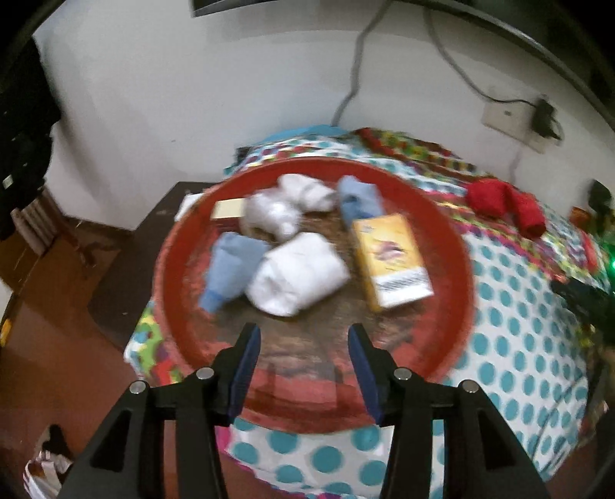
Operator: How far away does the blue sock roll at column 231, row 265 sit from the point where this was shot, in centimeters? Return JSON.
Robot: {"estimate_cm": 19}
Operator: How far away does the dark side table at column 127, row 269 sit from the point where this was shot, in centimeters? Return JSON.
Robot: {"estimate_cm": 44}
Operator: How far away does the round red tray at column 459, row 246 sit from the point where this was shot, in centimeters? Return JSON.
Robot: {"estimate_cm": 21}
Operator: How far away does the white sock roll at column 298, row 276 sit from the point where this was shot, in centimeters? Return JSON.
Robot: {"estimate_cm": 19}
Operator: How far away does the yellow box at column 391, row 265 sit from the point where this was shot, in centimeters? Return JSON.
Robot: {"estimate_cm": 20}
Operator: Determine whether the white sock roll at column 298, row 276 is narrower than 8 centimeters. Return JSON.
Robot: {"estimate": true}
